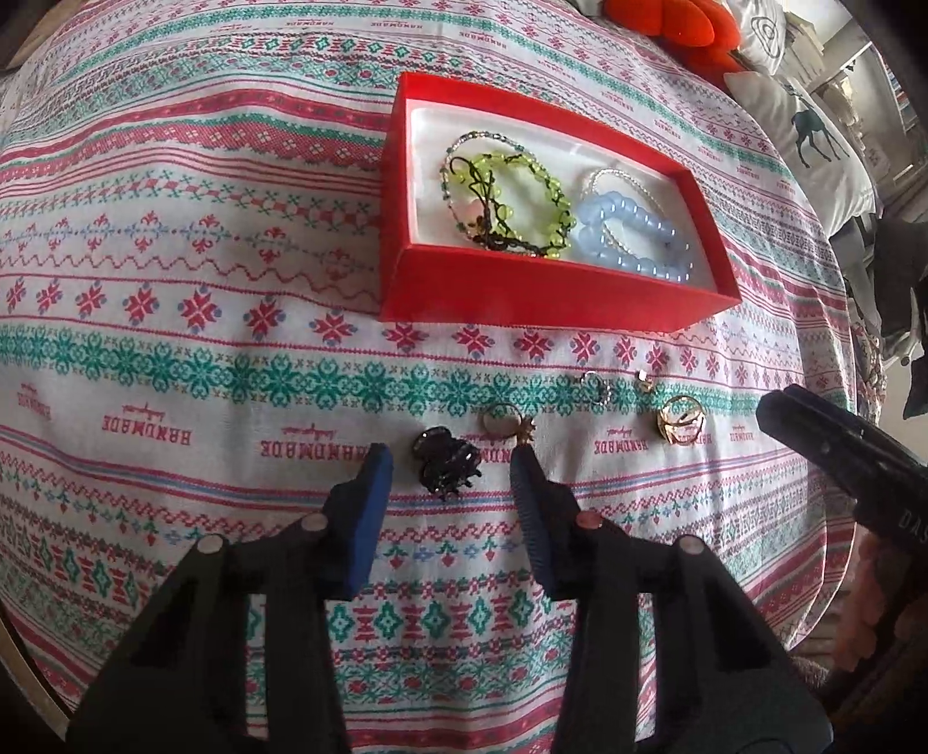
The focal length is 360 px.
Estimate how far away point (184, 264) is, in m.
0.109
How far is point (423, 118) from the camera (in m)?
0.122
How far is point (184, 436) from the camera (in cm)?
10.4
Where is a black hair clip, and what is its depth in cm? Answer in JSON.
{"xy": [449, 459], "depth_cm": 12.3}
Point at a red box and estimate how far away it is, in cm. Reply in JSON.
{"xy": [427, 283], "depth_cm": 11.3}
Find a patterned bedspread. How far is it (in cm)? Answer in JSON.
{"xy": [201, 365], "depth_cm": 11.0}
